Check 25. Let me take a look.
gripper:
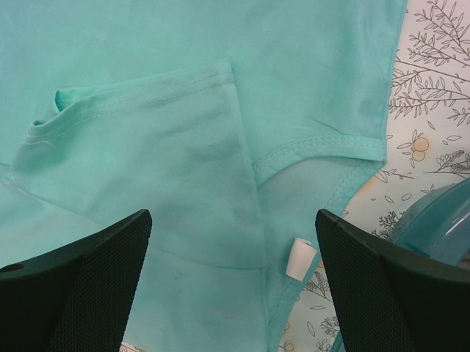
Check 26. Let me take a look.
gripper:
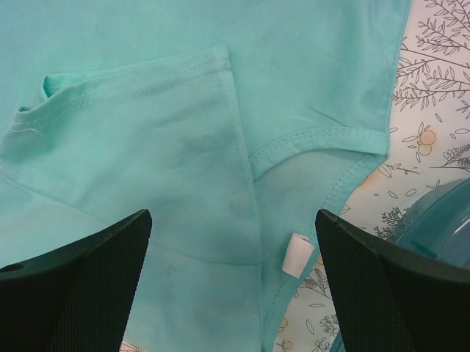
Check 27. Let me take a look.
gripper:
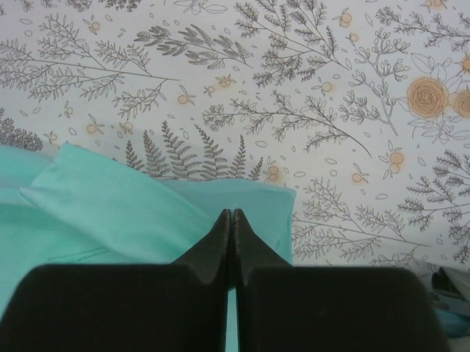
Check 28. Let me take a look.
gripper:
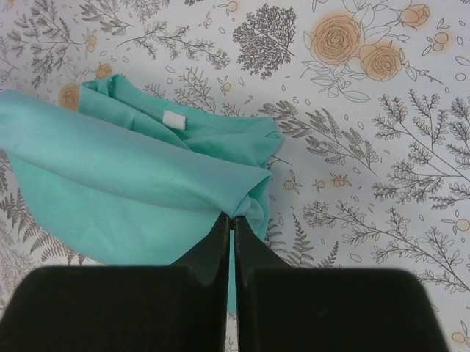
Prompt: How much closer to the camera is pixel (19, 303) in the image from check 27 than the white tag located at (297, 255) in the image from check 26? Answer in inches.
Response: 6.4 inches

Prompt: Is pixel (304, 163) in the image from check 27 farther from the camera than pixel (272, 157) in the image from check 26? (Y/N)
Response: Y

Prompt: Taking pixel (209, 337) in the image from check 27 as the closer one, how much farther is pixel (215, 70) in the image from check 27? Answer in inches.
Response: 8.2 inches

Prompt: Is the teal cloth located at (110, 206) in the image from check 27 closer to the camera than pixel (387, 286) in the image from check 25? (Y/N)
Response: N

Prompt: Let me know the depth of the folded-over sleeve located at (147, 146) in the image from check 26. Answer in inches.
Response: 7.7 inches

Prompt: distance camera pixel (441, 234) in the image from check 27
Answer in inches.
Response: 10.5 inches

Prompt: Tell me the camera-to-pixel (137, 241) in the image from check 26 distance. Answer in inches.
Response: 5.1 inches

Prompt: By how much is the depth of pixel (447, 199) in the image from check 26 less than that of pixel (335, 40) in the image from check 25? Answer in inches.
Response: 2.5 inches

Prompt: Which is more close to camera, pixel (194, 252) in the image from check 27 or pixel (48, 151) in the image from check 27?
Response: pixel (194, 252) in the image from check 27

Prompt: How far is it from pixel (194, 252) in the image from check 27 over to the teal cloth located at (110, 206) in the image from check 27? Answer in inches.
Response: 5.5 inches

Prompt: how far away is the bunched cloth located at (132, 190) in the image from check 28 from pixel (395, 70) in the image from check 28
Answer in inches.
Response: 8.4 inches

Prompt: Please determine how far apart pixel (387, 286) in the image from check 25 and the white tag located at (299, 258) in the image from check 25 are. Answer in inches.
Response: 4.9 inches

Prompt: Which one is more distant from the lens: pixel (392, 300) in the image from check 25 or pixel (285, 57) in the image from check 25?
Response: pixel (285, 57) in the image from check 25

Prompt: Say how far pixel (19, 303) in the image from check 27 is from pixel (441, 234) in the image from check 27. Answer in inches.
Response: 12.7 inches

